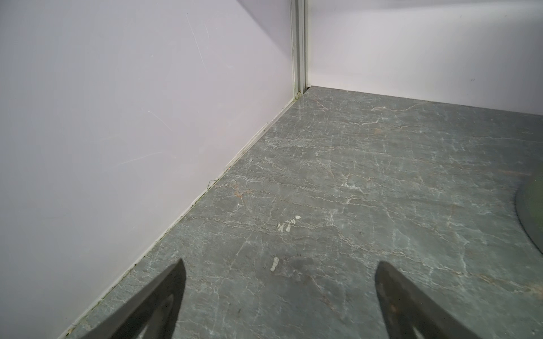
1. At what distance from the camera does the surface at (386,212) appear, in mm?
around 271 millimeters
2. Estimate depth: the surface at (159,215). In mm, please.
around 313 millimeters
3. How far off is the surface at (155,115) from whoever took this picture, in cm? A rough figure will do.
around 27 centimeters
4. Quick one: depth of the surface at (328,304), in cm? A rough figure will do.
around 21 centimeters
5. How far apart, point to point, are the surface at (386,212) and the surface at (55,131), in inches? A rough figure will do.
around 16 inches
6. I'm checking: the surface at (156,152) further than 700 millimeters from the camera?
no
